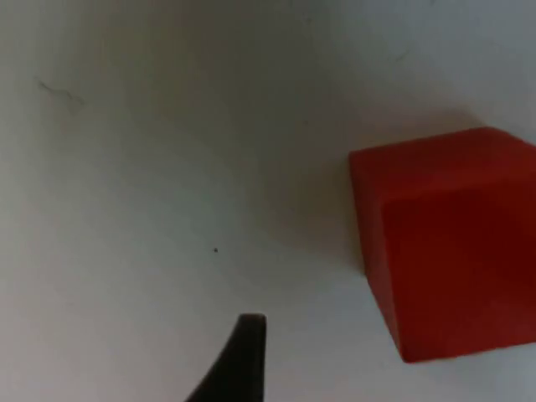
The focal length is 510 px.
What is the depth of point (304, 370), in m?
0.214
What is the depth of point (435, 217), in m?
0.136
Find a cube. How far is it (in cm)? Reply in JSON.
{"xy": [452, 243], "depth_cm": 13.8}
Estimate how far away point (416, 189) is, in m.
0.136
